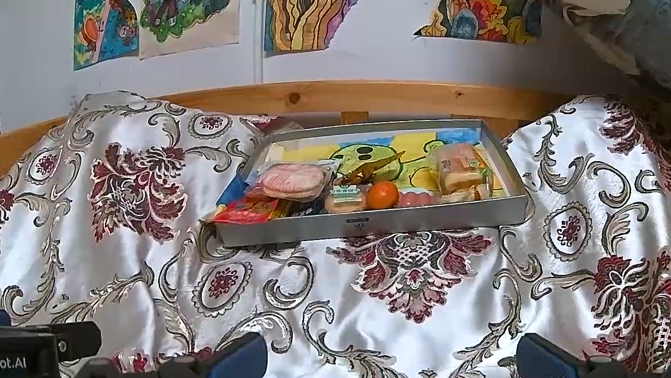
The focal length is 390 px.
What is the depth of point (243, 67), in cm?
67.5
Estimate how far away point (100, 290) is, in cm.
30.8
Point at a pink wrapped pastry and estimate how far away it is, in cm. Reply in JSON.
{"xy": [291, 182], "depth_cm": 42.4}
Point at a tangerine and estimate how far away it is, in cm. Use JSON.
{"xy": [383, 195], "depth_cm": 39.7}
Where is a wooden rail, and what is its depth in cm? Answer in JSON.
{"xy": [388, 98], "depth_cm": 62.8}
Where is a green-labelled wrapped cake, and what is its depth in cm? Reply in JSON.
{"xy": [346, 199], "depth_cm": 42.2}
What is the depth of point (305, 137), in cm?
61.0
